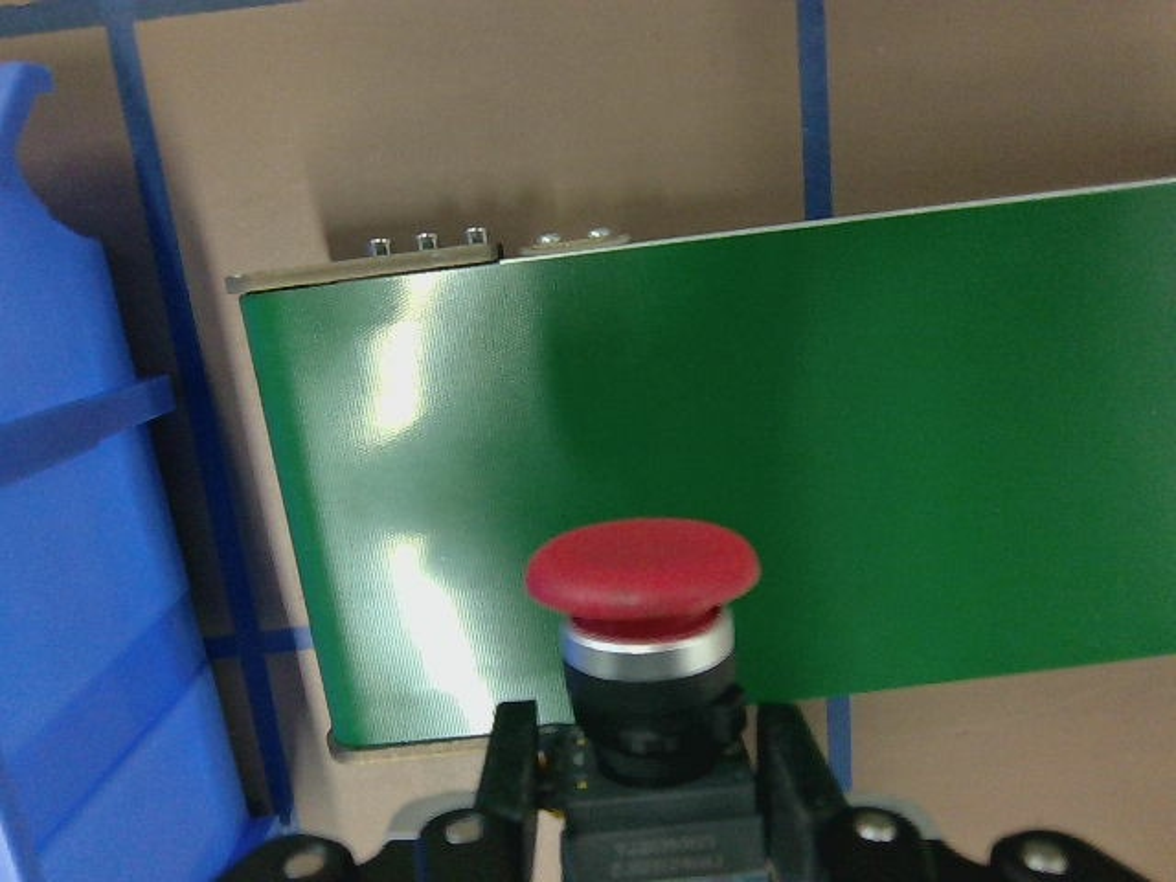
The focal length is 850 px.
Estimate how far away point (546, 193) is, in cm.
29.4
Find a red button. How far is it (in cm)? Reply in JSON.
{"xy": [647, 577], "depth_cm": 15.0}
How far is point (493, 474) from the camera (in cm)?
24.6
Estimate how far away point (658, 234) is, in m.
0.297
